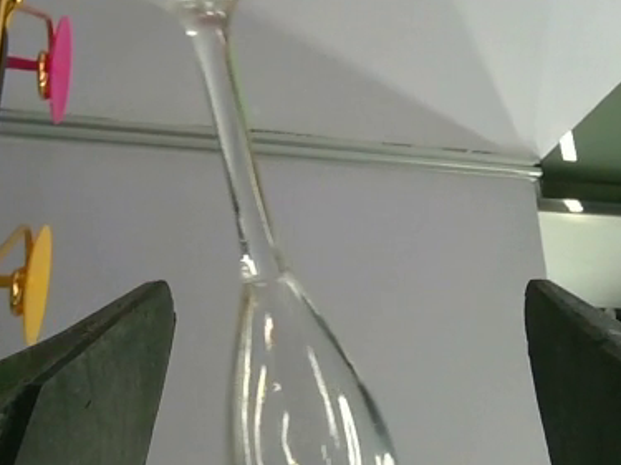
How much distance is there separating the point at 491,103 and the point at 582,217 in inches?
27.84

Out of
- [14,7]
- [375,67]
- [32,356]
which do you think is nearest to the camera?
[32,356]

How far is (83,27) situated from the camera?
76.6 centimetres

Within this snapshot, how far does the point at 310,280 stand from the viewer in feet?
3.144

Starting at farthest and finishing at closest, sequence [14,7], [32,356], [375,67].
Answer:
1. [375,67]
2. [14,7]
3. [32,356]

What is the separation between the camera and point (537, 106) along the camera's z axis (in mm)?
928

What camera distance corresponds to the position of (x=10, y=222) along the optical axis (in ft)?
3.000

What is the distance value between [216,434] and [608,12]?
2.360 feet

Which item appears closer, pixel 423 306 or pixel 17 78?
pixel 17 78

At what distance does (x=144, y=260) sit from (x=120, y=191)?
0.372 feet

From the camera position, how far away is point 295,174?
1.016 m

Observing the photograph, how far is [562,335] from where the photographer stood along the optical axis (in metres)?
0.119

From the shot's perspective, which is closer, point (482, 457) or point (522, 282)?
point (482, 457)

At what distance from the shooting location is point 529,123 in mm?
973

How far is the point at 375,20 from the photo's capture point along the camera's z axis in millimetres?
756

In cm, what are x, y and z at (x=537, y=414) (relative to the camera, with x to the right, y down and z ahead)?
(33.5, 26.9, 93.9)

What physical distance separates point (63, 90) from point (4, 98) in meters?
0.512

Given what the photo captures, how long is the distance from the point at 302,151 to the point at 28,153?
39.8cm

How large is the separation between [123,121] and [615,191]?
1.168 metres

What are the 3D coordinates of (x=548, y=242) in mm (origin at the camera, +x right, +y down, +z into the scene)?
(624, 26, 1652)

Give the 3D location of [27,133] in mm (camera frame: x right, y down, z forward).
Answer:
(-409, -145, 959)

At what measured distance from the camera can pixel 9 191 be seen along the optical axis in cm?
93.2

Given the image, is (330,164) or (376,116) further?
(330,164)
